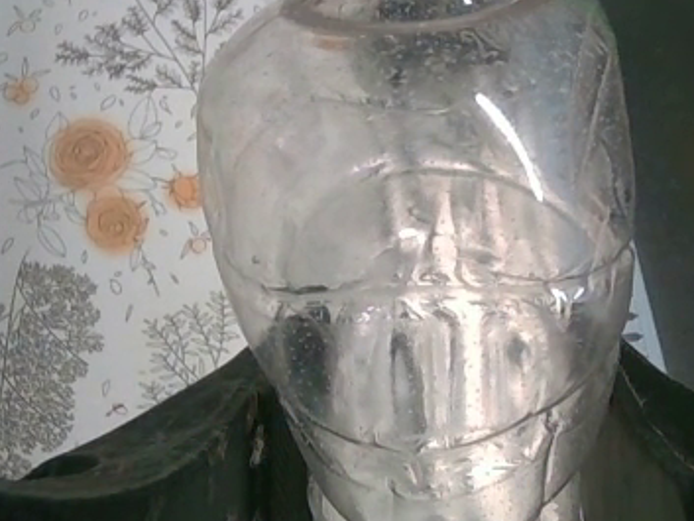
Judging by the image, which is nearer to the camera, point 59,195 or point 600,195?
point 600,195

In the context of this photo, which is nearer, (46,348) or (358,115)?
(358,115)

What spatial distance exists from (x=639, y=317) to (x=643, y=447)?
33.2 cm

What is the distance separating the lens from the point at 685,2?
45.1 centimetres

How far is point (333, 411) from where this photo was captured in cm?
8.7

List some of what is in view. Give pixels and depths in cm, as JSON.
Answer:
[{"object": "plain bottle", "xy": [419, 303], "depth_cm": 8.1}]

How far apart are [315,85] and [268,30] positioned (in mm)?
12

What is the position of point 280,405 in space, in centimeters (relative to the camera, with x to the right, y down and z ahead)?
(-0.8, 1.8, 10.1)

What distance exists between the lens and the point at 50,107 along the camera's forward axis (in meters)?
0.42

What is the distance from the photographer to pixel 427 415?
0.08 meters

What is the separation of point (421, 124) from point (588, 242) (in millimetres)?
23

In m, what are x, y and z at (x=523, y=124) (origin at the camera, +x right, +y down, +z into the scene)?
(0.019, -0.015, 0.081)

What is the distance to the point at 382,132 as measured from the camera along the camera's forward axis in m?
0.08

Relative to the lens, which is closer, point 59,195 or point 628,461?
point 628,461

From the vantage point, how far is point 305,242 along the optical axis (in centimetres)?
8.4

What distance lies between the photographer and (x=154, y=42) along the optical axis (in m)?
0.43

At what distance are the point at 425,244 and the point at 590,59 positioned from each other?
0.099 feet

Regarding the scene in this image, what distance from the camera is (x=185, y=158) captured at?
1.360ft
